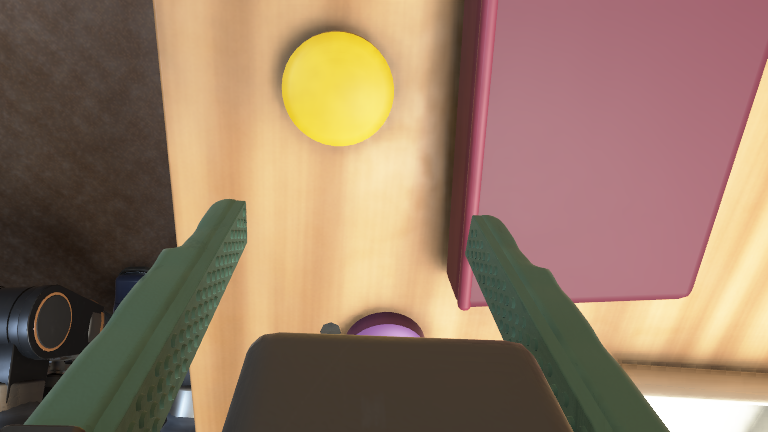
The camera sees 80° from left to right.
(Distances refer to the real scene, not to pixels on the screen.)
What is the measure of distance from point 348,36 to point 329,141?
5.2cm

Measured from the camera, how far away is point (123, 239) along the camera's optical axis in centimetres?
106.6

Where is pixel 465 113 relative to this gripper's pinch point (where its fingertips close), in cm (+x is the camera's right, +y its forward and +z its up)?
(4.9, 5.7, 5.5)

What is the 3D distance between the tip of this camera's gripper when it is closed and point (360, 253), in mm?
117

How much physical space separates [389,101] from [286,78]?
52mm

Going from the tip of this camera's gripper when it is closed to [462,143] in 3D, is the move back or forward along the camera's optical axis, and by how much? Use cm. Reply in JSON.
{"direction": "forward", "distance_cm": 6.5}

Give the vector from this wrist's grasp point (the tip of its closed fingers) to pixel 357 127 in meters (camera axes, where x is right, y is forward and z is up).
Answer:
(-0.005, 0.067, 0.050)

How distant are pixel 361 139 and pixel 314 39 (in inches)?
2.10

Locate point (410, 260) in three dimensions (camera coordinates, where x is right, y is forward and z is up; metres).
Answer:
(0.017, 0.288, -0.028)

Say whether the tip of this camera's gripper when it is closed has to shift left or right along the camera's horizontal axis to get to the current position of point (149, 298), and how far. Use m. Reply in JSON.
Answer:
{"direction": "left", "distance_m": 0.044}

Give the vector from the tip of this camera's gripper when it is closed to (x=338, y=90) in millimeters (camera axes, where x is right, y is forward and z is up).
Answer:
(-14, 59, 66)

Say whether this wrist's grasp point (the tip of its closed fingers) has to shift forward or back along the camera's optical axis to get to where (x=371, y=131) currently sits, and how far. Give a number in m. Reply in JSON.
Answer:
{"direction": "forward", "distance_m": 0.070}

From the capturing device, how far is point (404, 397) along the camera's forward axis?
0.04m

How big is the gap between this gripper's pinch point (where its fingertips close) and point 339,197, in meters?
0.10

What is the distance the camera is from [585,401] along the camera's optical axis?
8.8cm

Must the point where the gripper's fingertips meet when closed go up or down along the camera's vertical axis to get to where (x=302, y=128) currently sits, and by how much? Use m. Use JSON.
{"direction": "up", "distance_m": 0.049}

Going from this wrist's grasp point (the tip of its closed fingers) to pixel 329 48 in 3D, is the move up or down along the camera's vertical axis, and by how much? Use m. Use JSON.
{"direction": "up", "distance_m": 0.084}

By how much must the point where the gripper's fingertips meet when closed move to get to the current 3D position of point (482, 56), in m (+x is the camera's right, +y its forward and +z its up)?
(0.052, 0.034, 0.075)

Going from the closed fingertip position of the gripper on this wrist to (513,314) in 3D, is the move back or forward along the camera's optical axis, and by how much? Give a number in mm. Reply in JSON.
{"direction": "back", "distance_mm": 47}

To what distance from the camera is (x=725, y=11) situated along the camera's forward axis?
0.20 metres
